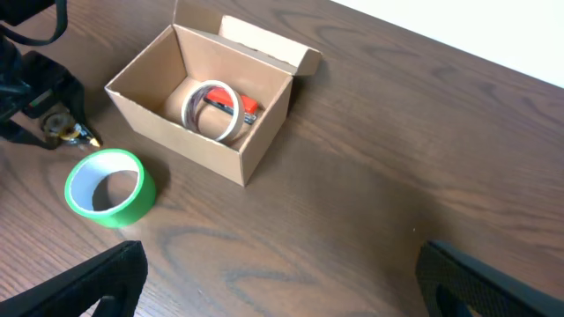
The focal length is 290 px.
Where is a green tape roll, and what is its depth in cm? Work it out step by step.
Pixel: (110, 161)
Opposite edges: (86, 157), (132, 223)
Apparent size = √((132 - 86)² + (223 - 157)²) = 80 px
True size ≈ 9.9 cm
Distance = focal length · true size / apparent size = 290 · 9.9 / 80 = 35.9 cm
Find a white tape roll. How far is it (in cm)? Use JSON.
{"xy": [198, 92], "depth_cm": 42.0}
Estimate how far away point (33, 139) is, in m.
0.36
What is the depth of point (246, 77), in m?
0.42
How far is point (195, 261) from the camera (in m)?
0.35
